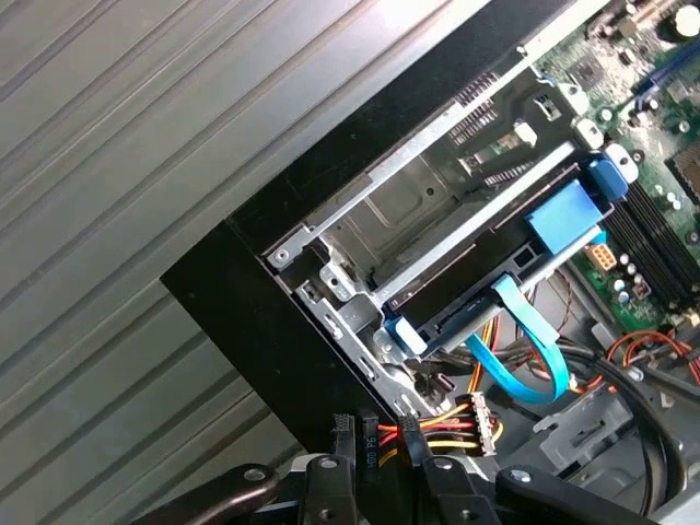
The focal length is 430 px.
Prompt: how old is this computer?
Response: can't tell from a photo

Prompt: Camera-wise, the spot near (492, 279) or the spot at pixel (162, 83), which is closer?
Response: Pretty sure it's the spot near (492, 279).

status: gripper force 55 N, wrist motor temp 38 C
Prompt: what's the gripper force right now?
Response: The gripper force is 55 N.

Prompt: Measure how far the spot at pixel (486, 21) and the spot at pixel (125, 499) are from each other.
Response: 420 millimetres

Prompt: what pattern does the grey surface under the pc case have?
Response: parallel ridges or grooves

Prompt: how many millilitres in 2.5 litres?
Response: 2500 ml

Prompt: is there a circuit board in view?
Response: Yes, there's a green one at the upper right.

